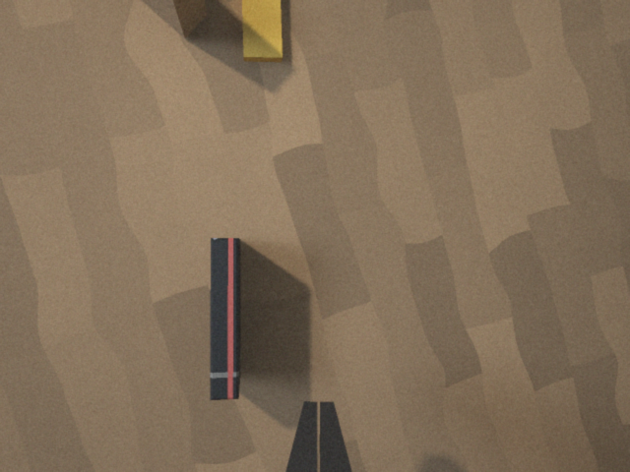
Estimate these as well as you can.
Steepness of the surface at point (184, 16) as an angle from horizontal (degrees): 90
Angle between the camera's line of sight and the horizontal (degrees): 82
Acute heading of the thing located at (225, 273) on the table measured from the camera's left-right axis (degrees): 90
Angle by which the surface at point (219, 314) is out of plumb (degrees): 90
